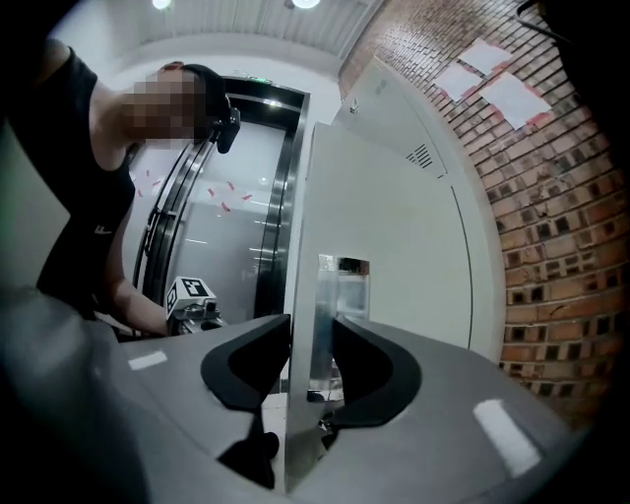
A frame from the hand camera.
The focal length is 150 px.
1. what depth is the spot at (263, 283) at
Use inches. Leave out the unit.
42.1
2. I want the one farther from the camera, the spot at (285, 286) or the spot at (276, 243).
spot at (276, 243)
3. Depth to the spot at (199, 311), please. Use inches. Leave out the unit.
9.5
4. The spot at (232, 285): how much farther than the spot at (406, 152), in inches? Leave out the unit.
28.0
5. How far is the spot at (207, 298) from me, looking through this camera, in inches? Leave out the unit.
10.7
